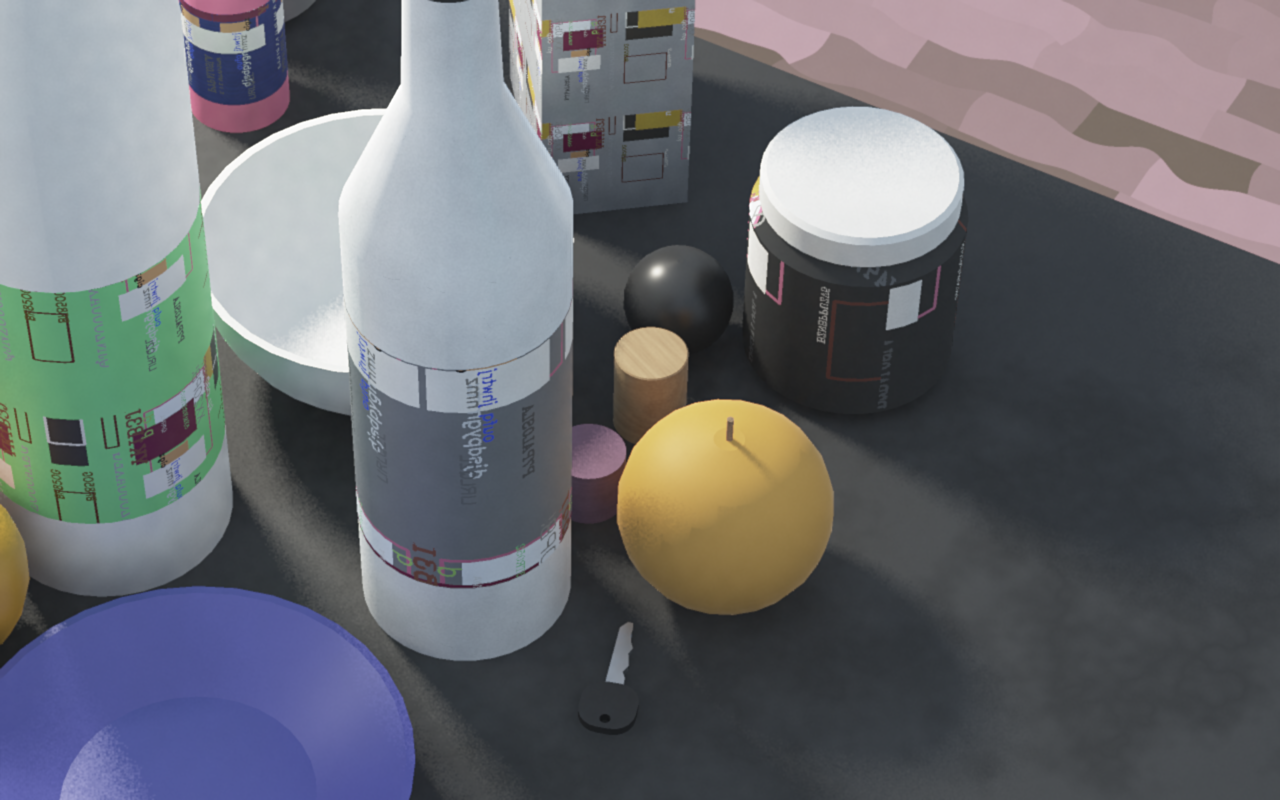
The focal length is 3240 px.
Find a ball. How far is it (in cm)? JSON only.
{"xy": [680, 295], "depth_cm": 123.5}
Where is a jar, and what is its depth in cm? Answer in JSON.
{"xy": [854, 260], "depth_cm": 118.3}
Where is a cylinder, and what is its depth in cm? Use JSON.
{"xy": [596, 472], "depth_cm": 118.9}
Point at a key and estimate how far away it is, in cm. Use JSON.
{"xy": [611, 693], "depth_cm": 114.6}
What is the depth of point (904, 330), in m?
1.210
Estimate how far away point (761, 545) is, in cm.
112.9
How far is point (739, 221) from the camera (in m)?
1.318
